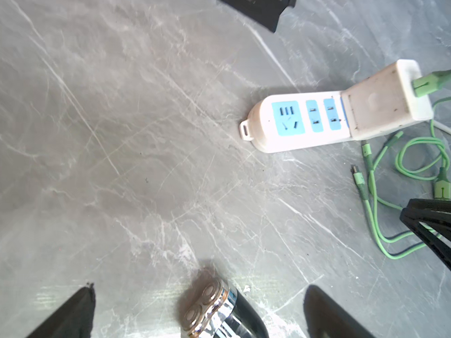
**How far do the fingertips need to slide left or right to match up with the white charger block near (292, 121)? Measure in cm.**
Just about 9.2 centimeters to the right.

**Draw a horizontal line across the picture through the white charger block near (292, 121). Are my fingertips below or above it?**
In the picture, the fingertips are below the white charger block near (292, 121).

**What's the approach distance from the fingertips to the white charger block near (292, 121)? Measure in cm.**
16.2 centimeters along the approach axis.

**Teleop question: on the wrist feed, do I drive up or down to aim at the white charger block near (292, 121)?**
Move the hand up.

